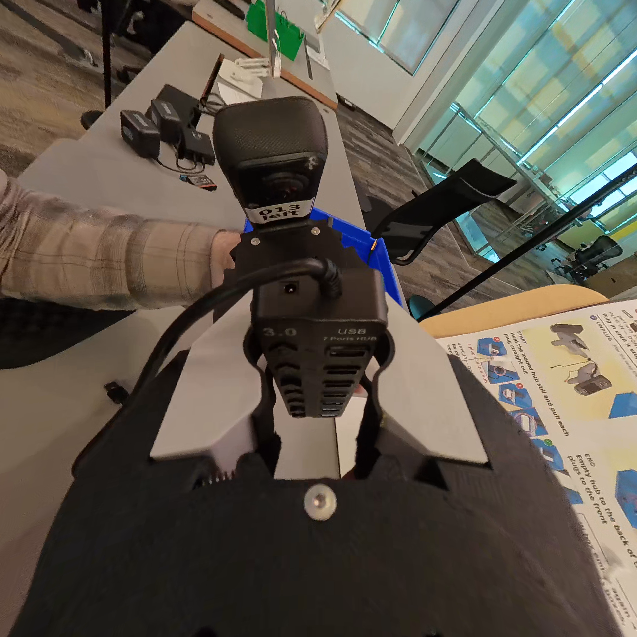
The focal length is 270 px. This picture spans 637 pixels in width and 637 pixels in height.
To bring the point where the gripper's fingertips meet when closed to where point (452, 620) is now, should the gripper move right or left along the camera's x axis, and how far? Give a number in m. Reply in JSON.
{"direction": "right", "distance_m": 0.018}

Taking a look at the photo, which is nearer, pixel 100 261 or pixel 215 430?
pixel 215 430

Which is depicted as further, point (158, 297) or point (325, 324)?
point (158, 297)

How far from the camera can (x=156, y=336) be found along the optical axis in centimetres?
36.3

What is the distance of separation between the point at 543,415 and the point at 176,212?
618 millimetres

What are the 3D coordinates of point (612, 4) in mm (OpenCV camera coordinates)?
(3966, -4234, 3607)

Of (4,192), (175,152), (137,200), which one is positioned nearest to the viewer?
(4,192)

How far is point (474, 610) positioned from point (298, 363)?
3.26 inches

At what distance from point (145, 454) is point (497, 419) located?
0.285 feet

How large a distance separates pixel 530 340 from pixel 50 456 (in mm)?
521

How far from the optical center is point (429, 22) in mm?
3645

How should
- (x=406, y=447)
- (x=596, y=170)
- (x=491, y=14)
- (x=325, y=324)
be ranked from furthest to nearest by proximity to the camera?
(x=596, y=170)
(x=491, y=14)
(x=325, y=324)
(x=406, y=447)

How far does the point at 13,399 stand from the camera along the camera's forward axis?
0.874 ft

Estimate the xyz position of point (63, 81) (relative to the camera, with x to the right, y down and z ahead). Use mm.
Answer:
(-1522, -1415, 1597)

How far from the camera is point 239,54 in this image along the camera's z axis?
1254 millimetres

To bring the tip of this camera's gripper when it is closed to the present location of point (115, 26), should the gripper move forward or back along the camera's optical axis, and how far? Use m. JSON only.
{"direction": "forward", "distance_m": 1.241}

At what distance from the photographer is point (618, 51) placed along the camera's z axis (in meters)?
4.00

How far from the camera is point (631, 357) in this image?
0.28 m

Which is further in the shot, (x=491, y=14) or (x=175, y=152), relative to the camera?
(x=491, y=14)

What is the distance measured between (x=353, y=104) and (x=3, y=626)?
5521 mm

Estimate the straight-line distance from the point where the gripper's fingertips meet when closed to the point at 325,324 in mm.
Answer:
68

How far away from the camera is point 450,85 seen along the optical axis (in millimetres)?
3965

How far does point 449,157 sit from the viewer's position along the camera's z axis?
4.68 meters

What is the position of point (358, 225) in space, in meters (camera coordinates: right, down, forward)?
(0.137, -0.322, 0.922)

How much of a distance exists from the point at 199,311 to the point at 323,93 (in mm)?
1822

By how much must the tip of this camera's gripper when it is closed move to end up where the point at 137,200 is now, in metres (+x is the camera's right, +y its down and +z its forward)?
(-0.316, -0.191, 0.314)

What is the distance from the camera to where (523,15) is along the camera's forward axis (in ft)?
11.87
